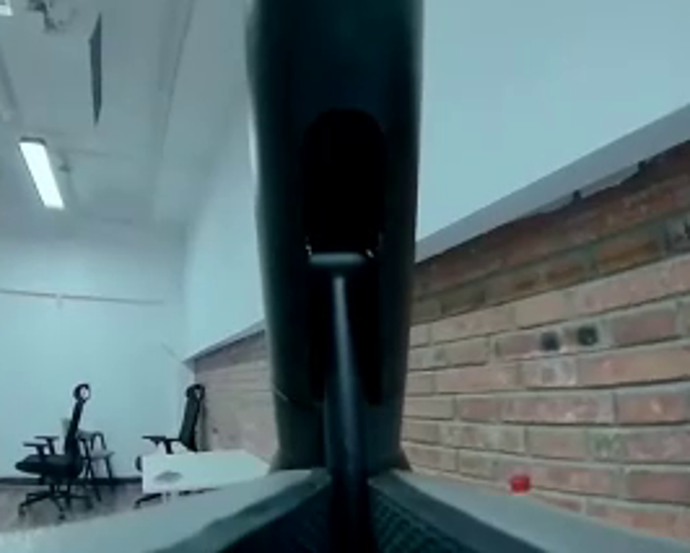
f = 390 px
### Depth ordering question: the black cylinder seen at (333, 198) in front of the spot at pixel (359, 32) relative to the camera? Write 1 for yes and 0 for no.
0

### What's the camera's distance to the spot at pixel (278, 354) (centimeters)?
11.5cm

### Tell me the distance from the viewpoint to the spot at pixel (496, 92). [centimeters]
60.8cm

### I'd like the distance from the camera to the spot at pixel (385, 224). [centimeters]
10.5cm

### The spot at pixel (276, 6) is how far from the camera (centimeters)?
7.0cm

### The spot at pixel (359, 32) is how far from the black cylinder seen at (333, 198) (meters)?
0.043m

